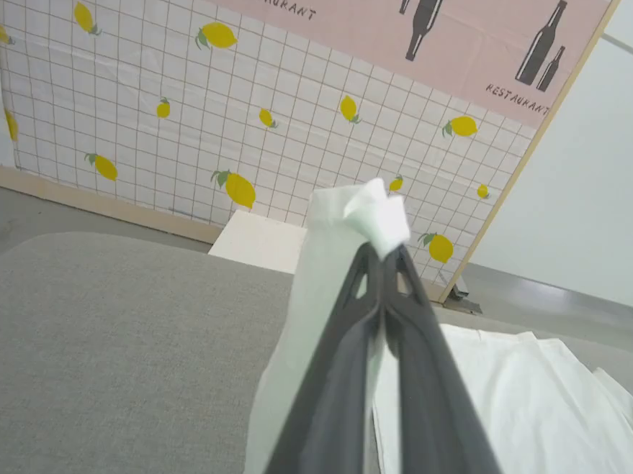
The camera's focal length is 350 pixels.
Measured point to point, the surface at (563, 411) and the lemon-printed grid wall seen at (198, 125) are 92.3 cm apart.
Looking through the camera, the surface at (267, 55) is about 79.2 cm away.
Given the lemon-printed grid wall seen at (198, 125) and the surface at (94, 245), the farther one from the lens is the lemon-printed grid wall seen at (198, 125).
From where the picture was taken, the surface at (211, 237) is about 108.4 cm away.
Along the camera's viewing axis, the surface at (284, 102) is 84.5 cm out.
